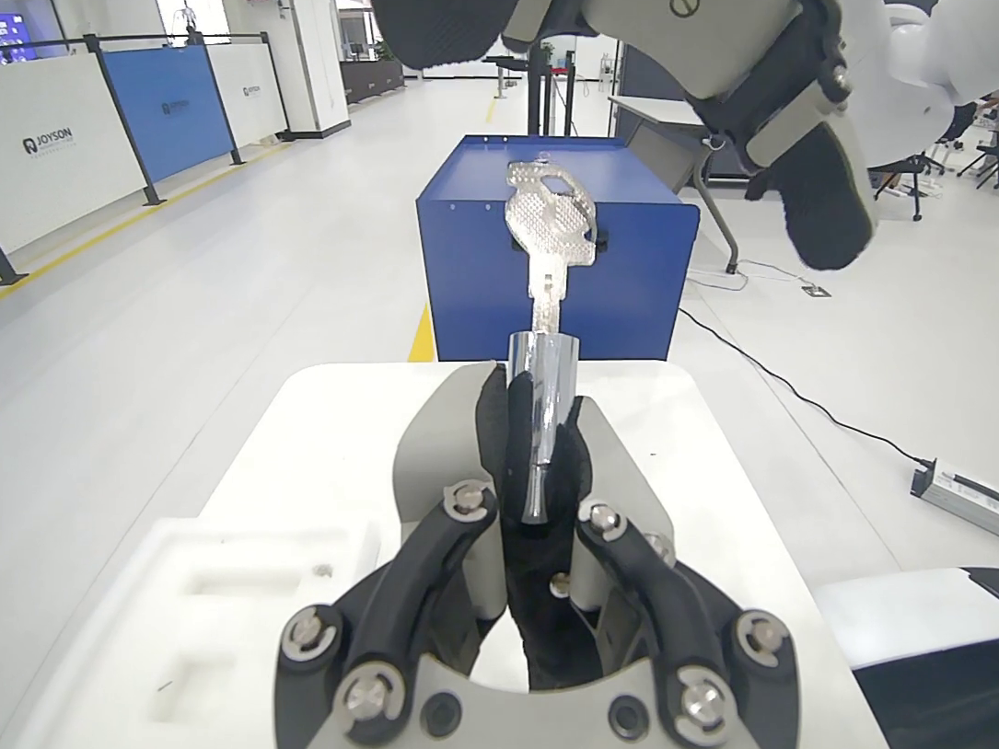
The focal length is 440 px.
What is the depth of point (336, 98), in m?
5.180
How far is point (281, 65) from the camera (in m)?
4.575
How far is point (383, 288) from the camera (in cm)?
219.3
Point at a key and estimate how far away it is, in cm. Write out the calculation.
Pixel: (552, 224)
Edges: (523, 247), (595, 245)
Span in the image = sqrt((595 - 523)^2 + (247 - 245)^2) = 72 px
Actual span ≈ 2.1 cm
Depth = focal length * actual span / span in the image = 440 * 2.1 / 72 = 12.8 cm
